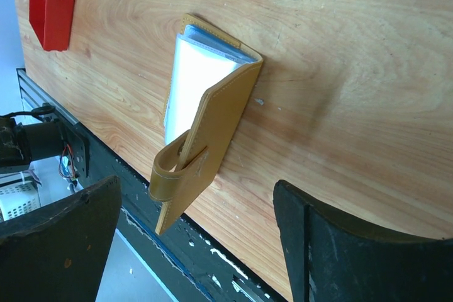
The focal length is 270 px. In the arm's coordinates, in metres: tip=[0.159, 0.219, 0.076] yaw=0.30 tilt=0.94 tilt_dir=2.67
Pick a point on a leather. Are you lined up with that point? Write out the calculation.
Leather: at (192, 156)
Where the gripper would land if lowered straight down: (196, 182)
Gap right in the picture ≈ -0.008 m
Gap up in the picture ≈ 0.012 m
Picture right, in the arm's axes = (cos(yaw), sin(yaw)) = (cos(0.30), sin(0.30)) = (0.955, 0.296)
Picture up, in the arm's axes = (-sin(yaw), cos(yaw)) = (-0.296, 0.955)
Move = gap right × picture right + gap up × picture up = -0.008 × (0.955, 0.296) + 0.012 × (-0.296, 0.955) = (-0.011, 0.009) m
Target = tip + move = (0.159, 0.219) + (-0.011, 0.009) = (0.148, 0.228) m
Length of the move = √((-0.011)² + 0.009²) = 0.014 m
Lined up (within 0.02 m)? 0.014 < 0.02, so yes
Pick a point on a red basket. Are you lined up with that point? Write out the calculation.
Red basket: at (50, 12)
Where the gripper would land if lowered straight down: (196, 182)
Gap right in the picture ≈ -0.303 m
Gap up in the picture ≈ 0.137 m
Picture right, in the arm's axes = (cos(yaw), sin(yaw)) = (cos(0.30), sin(0.30)) = (0.955, 0.296)
Picture up, in the arm's axes = (-sin(yaw), cos(yaw)) = (-0.296, 0.955)
Move = gap right × picture right + gap up × picture up = -0.303 × (0.955, 0.296) + 0.137 × (-0.296, 0.955) = (-0.330, 0.041) m
Target = tip + move = (0.159, 0.219) + (-0.330, 0.041) = (-0.171, 0.260) m
Length of the move = √((-0.330)² + 0.041²) = 0.333 m
Lined up (within 0.02 m)? 0.333 ≥ 0.02, so no
